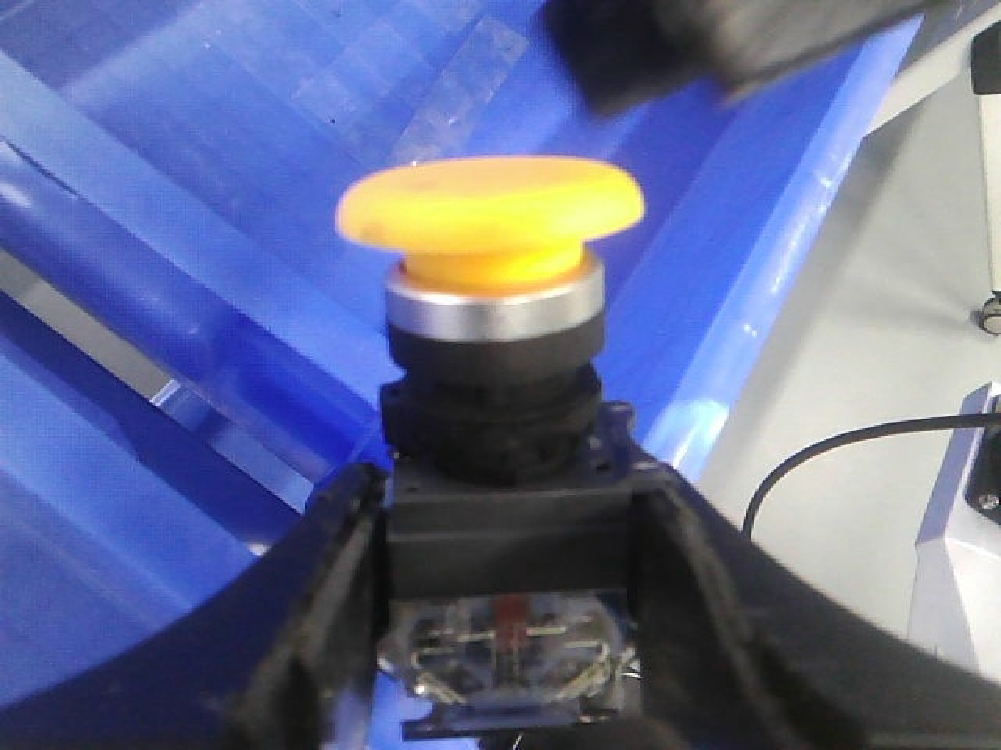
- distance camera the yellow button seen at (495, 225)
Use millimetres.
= 89
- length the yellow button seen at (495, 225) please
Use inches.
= 1.5
